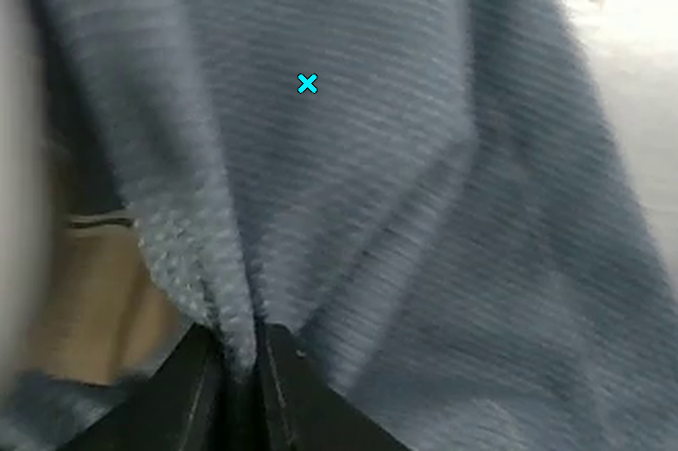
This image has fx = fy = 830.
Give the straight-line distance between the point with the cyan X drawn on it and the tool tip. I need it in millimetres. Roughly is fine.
47 mm
